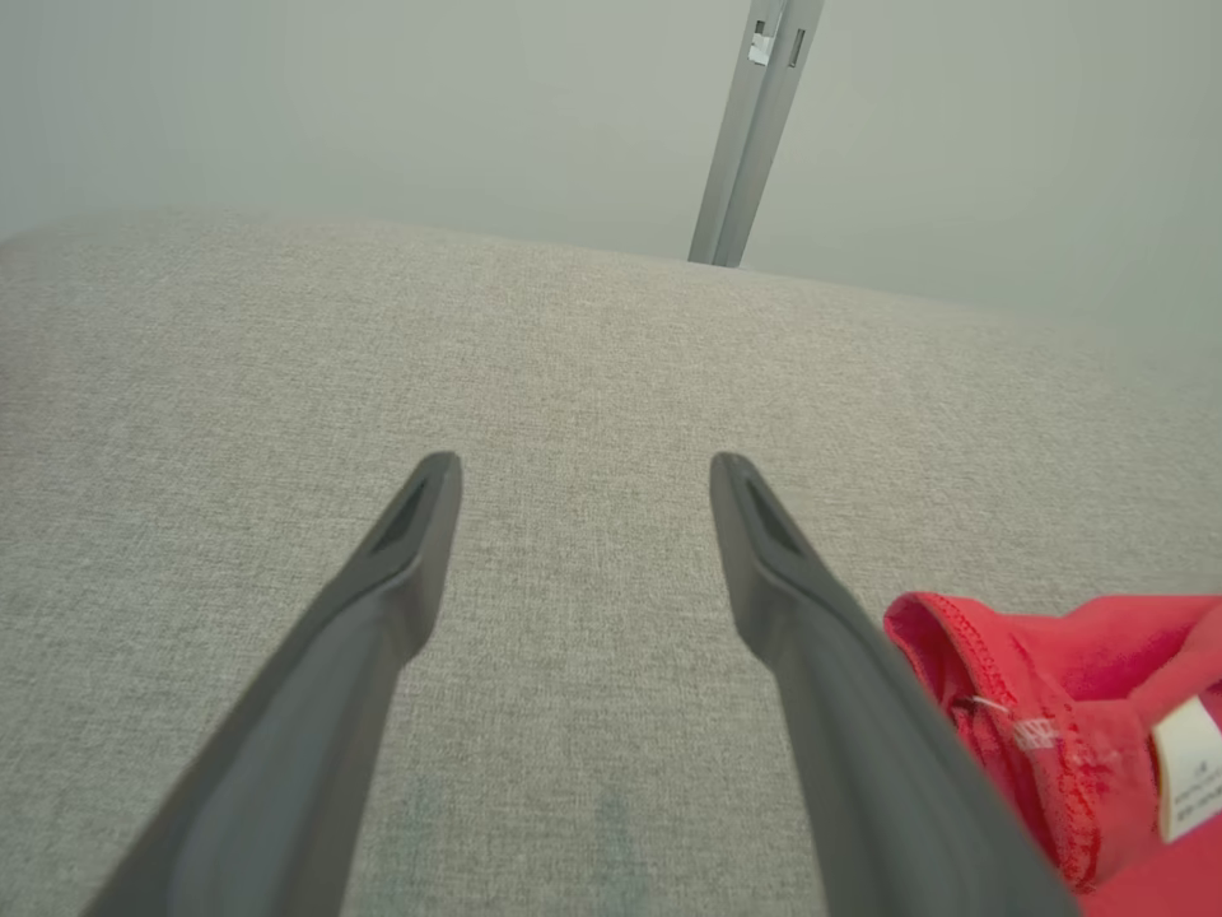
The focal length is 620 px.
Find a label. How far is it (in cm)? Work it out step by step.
Pixel: (1194, 768)
Endpoints: (1189, 698), (1198, 825)
Size in pixels = √((1198 − 1189)² + (825 − 698)²) = 127 px
True size ≈ 3.0 cm
Depth = focal length × true size ÷ size in pixels = 620 × 3.0 ÷ 127 = 14.6 cm
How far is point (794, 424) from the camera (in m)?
0.278
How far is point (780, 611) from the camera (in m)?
0.077
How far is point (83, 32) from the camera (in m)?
0.596
